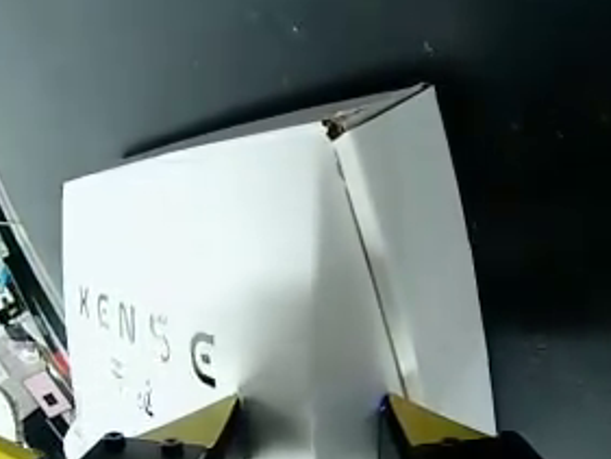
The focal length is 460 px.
Input: For my depth test, please say which of the point at <596, 94> and the point at <262, 29> is the farther object.
Output: The point at <262, 29>.
Input: Let me know the depth of the point at <494, 220>. Give it in centimeters.
Output: 11.6 cm.
Input: Where along the depth axis is the point at <588, 94>, counting from the camera? Give it in centimeters.
Output: 8.4 cm.
Input: Can you tell if the point at <14, 346> is closer to the camera than the point at <416, 299>? True or false?
Output: False.
Input: How much distance separates the camera from the point at <520, 85>? Give it in centimeters.
Output: 9.5 cm.
